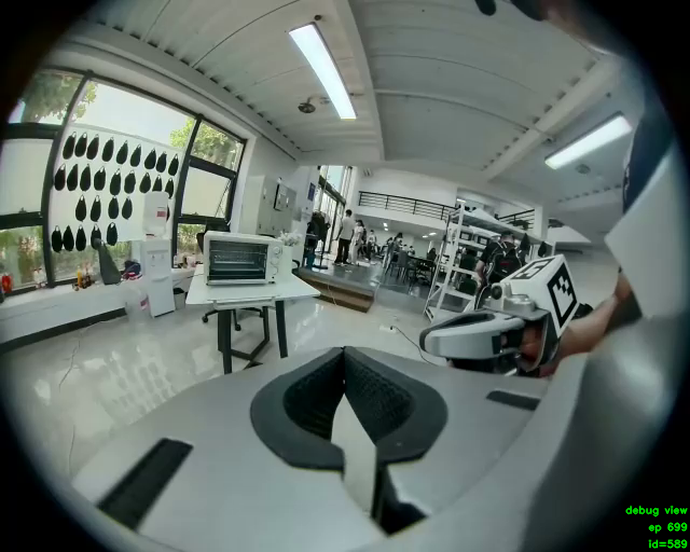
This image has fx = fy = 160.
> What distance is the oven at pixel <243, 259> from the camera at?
0.84 metres.
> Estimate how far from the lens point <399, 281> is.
4.01 metres.
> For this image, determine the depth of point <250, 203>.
2.24 metres.
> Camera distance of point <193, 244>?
2.04 metres.
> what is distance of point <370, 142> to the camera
2.43 metres.
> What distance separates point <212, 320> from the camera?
1.51 metres.
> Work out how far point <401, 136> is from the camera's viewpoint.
2.01 metres.
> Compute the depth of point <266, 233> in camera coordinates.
2.47 metres.
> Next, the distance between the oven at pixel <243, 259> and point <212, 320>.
1.29 metres.
